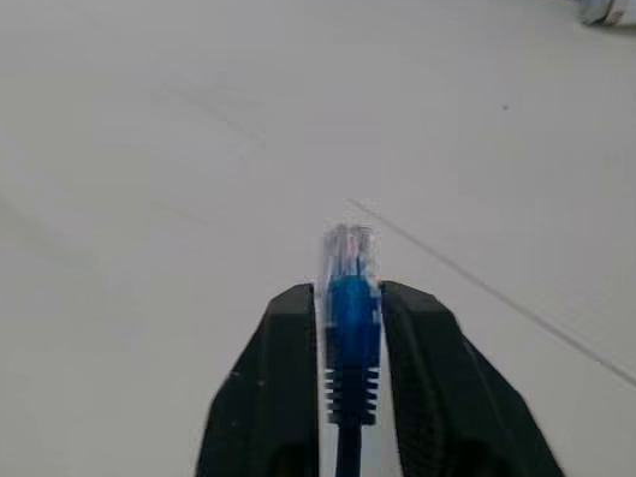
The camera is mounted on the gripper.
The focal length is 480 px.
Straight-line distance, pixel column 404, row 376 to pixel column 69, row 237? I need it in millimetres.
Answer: 179 millimetres
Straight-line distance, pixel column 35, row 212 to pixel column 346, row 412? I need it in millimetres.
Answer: 188 millimetres
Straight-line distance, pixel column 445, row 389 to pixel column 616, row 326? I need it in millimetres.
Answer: 176 millimetres
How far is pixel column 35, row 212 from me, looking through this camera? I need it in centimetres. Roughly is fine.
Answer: 21 centimetres
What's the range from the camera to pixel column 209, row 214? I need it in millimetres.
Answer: 220 millimetres
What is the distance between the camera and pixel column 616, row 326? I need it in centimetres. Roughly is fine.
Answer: 20 centimetres
